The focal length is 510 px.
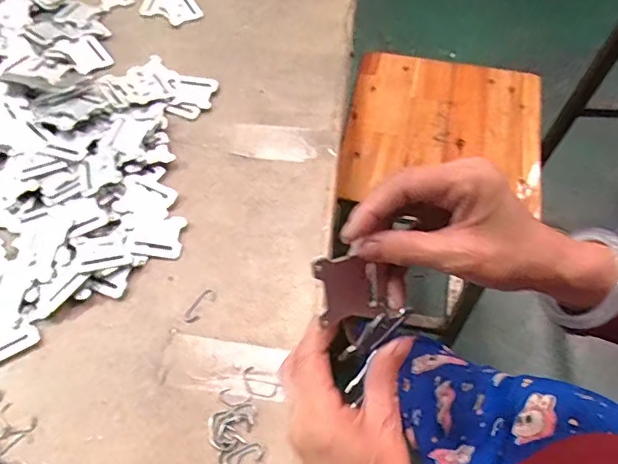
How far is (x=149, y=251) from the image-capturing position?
0.499 meters

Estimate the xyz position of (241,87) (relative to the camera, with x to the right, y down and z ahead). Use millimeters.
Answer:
(-80, -171, 600)

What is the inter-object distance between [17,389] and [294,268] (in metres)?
0.266

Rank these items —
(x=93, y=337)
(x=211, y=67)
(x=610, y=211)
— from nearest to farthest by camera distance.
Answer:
(x=93, y=337)
(x=211, y=67)
(x=610, y=211)

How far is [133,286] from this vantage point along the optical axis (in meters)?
0.484

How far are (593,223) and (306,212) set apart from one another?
1169 mm

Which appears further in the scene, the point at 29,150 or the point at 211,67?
the point at 211,67

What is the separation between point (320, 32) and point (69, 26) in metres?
0.313

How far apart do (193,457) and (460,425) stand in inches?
13.45

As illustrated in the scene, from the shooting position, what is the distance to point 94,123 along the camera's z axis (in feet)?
1.833

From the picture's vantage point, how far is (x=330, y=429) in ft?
0.910

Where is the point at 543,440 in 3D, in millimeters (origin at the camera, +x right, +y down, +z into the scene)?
(213, 190, 461)

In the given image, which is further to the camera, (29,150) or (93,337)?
(29,150)

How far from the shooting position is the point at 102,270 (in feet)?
1.575

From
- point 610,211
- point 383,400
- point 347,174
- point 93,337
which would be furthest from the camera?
point 610,211

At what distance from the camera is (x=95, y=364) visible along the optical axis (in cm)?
45.4

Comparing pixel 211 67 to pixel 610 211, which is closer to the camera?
pixel 211 67

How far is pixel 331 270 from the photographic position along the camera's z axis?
0.283 metres

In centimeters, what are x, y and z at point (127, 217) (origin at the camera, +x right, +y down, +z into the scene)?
(-18.3, -1.5, 51.2)

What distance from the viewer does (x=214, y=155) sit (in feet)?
1.831

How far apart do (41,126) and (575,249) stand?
1.731 feet

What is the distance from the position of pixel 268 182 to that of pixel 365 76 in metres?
0.356

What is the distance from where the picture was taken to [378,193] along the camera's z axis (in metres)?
0.265
